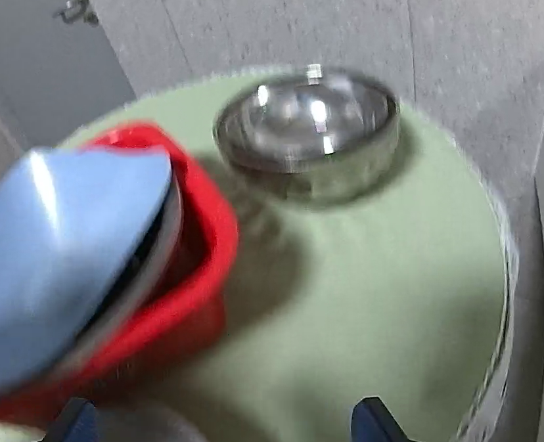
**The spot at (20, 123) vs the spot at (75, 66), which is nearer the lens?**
the spot at (75, 66)

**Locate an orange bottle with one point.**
no orange bottle visible

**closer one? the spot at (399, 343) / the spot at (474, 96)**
the spot at (399, 343)

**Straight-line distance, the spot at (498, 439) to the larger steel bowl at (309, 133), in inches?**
approx. 41.1 inches

